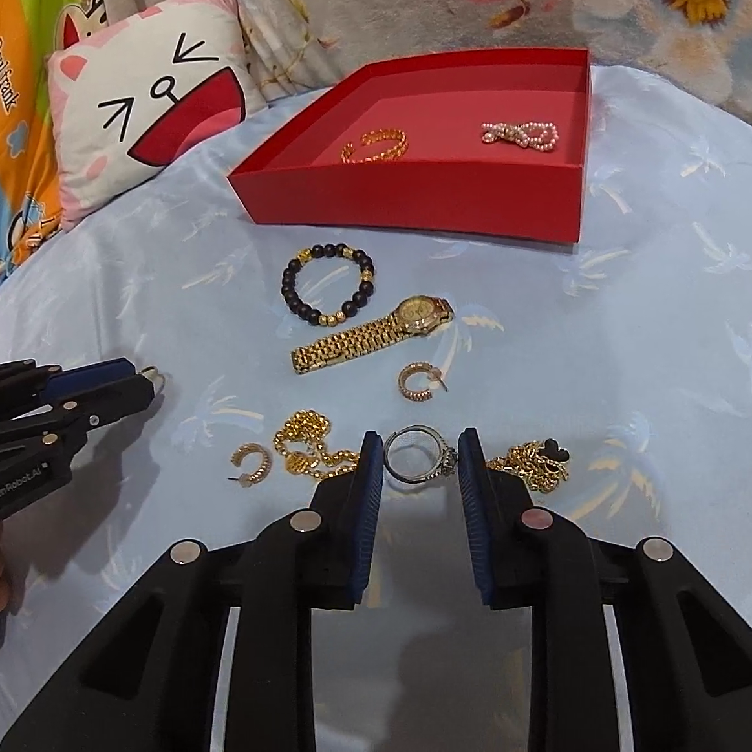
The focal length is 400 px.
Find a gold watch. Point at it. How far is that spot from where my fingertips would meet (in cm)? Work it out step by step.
Where the fingertips would meet: at (425, 456), depth ≈ 12.9 cm
Gold watch: at (418, 315), depth ≈ 19.1 cm
Ahead = object depth − fingertip depth = 19.1 − 12.9 = 6.2 cm
Right of the fingertips ≈ -0.3 cm
Down from the fingertips ≈ -5.1 cm
Distance = √(ahead² + right² + down²) = √(6.2² + (-0.3)² + (-5.1)²) = 8.0 cm
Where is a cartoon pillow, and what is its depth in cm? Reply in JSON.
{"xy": [159, 82], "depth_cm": 37.8}
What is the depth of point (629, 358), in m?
0.16
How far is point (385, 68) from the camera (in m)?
0.36
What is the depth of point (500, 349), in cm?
17.7
